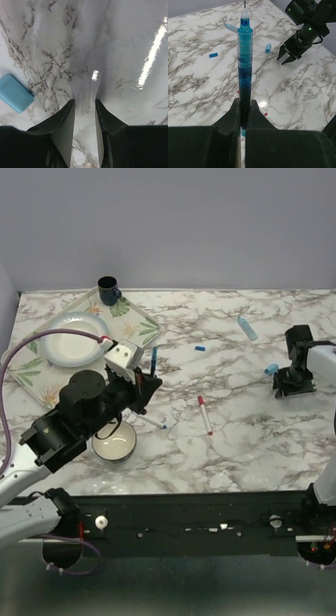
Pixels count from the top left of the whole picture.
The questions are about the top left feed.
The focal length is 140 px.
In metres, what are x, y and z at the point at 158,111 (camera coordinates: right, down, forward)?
(0.079, 0.030, 0.142)

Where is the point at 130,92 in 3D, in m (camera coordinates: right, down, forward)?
(0.046, 0.008, 0.133)

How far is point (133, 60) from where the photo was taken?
11.0 centimetres

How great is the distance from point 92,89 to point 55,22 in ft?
0.228

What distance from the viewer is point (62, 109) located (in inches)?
4.47

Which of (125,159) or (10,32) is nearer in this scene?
(125,159)

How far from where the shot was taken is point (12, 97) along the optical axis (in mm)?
146

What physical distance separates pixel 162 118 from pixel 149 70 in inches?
2.66

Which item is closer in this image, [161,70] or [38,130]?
[38,130]

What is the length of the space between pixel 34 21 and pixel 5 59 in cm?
5.5

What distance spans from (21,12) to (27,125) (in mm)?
168

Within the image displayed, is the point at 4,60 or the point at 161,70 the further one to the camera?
the point at 4,60

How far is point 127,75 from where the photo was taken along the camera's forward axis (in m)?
0.121

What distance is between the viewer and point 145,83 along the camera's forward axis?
122mm

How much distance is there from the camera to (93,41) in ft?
0.351

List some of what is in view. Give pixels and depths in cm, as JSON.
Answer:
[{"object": "cap", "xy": [13, 93], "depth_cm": 14.6}]

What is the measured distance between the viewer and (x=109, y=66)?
11.9 centimetres

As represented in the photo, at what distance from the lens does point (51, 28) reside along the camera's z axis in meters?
0.107
